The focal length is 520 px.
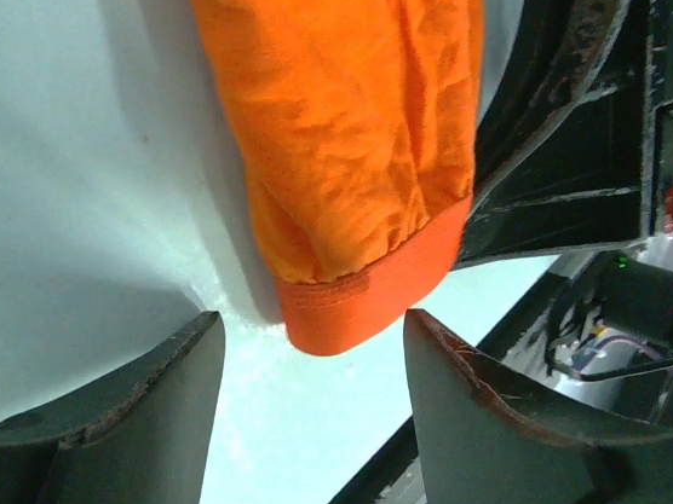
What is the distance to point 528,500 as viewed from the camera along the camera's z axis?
0.205 feet

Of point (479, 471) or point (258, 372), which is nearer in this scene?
point (479, 471)

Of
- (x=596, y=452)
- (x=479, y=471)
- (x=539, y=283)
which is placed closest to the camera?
(x=596, y=452)

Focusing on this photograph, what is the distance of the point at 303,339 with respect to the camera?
16.0 centimetres

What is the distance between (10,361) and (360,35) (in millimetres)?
110

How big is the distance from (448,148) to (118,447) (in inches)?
4.97

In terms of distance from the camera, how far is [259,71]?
4.43 inches

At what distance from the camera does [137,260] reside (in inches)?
5.00

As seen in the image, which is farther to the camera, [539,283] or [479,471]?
[539,283]

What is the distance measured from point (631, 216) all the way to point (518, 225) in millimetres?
37

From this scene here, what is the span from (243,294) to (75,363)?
0.05m

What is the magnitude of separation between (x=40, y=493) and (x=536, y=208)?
7.21 inches

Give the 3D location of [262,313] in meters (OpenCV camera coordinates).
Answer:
(-0.024, 0.020, 0.166)

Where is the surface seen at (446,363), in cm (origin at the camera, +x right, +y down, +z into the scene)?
(2.1, 2.2, 10.2)

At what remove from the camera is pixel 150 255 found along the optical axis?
0.425ft

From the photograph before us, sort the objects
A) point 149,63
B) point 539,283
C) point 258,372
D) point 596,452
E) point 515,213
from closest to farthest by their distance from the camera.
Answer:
point 596,452, point 149,63, point 258,372, point 515,213, point 539,283

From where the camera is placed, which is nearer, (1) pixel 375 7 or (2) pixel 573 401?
(2) pixel 573 401

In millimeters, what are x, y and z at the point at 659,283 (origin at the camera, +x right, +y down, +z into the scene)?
(260, 25, 428)

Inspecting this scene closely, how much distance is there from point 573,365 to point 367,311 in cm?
35.5

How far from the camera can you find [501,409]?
79 millimetres

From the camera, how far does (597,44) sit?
15.5 cm

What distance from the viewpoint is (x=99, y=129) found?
0.11 metres

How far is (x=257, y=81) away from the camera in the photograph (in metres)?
0.11
